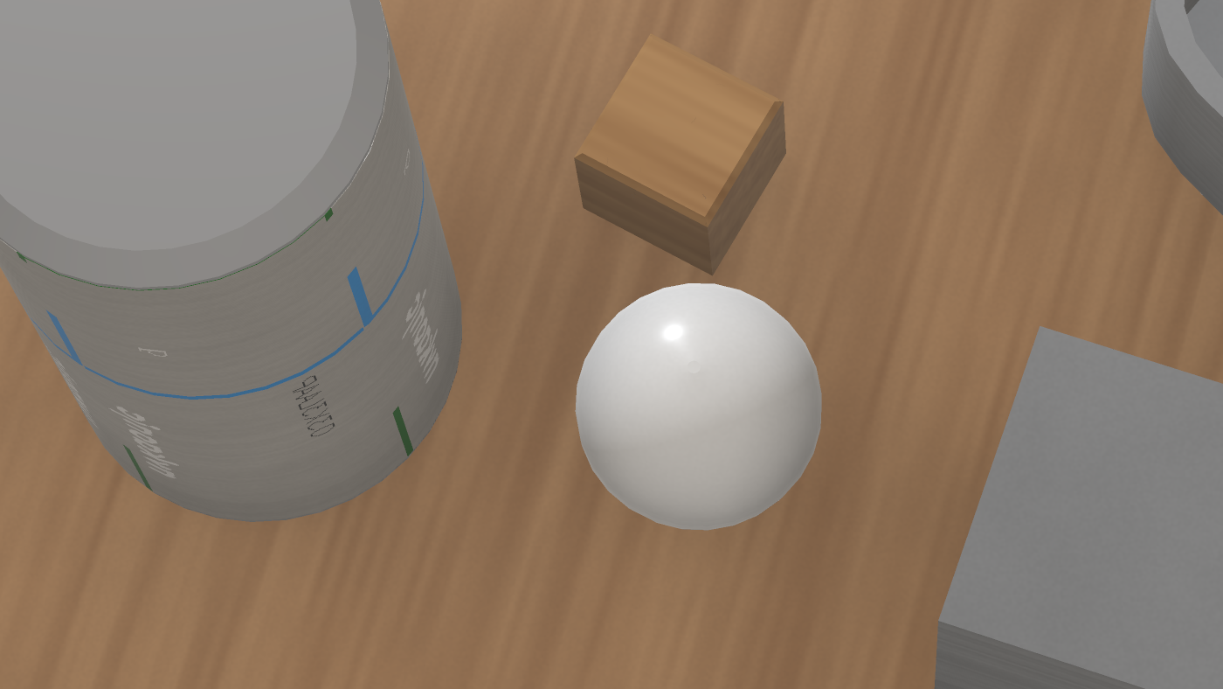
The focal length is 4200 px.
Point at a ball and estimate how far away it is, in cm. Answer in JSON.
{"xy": [699, 407], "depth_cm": 65.8}
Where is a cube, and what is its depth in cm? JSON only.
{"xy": [681, 154], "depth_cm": 68.7}
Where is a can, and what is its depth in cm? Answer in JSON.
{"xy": [228, 242], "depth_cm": 58.4}
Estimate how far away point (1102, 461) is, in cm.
64.0
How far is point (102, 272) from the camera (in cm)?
58.5
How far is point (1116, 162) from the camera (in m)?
0.709
